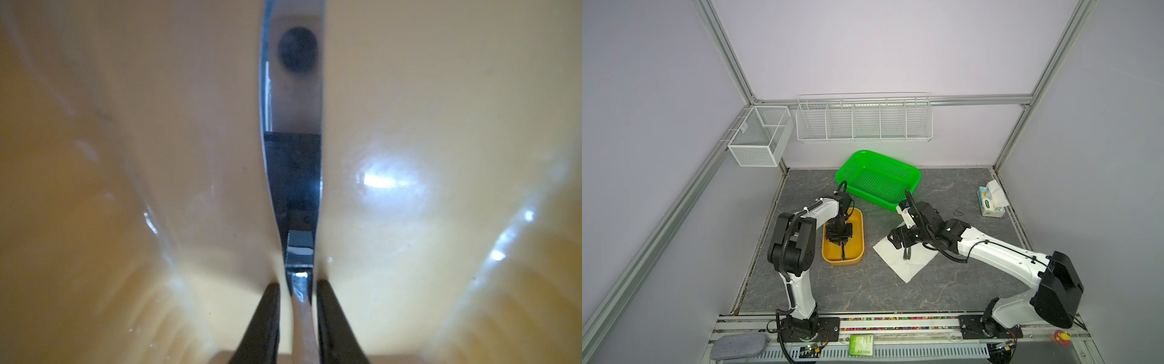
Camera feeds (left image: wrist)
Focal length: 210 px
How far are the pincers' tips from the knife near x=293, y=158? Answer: About 66 mm from the knife near x=293, y=158.
